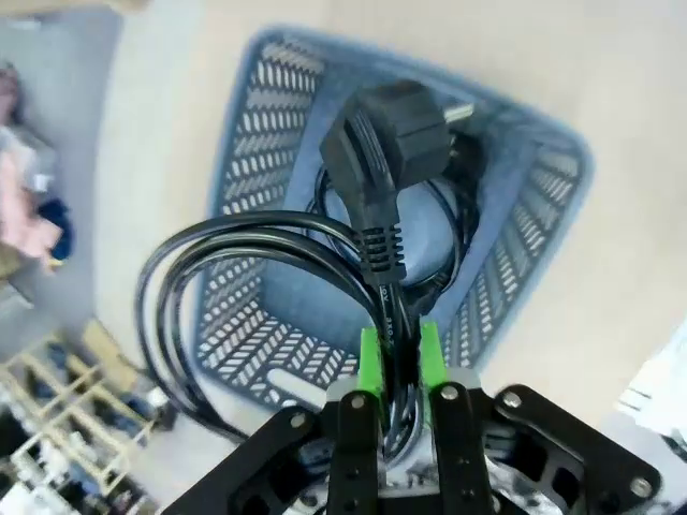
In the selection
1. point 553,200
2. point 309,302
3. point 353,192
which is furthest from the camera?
point 309,302

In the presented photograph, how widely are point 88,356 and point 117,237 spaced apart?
118.8 centimetres

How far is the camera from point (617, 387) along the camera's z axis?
0.352 metres

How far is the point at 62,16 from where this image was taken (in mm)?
1389

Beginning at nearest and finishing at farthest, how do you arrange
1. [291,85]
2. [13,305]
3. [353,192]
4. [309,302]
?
[353,192] < [291,85] < [309,302] < [13,305]

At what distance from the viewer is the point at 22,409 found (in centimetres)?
176.8

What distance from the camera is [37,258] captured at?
214.0cm

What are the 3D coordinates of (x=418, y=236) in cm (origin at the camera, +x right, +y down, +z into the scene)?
(6.8, -2.5, 36.0)

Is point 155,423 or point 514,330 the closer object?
point 514,330

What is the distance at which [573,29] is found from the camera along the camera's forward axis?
0.813 ft

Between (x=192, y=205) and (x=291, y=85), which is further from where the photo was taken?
(x=192, y=205)

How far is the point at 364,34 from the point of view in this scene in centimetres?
30.6

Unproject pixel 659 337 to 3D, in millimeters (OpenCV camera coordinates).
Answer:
(339, 79, 316)

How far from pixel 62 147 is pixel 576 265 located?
233.0 centimetres

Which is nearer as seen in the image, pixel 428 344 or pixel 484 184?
pixel 428 344

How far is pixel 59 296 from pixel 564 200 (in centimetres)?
290.3

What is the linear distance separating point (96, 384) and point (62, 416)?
1.184 ft

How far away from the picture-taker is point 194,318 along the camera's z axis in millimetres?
316

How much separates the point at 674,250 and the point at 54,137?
2.514 m

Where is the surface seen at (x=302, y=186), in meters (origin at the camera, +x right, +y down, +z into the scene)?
(-0.042, -0.075, 0.373)

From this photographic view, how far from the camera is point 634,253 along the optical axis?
0.984 ft

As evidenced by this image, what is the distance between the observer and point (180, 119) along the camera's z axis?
1.277ft

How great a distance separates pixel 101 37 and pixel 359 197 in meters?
2.016
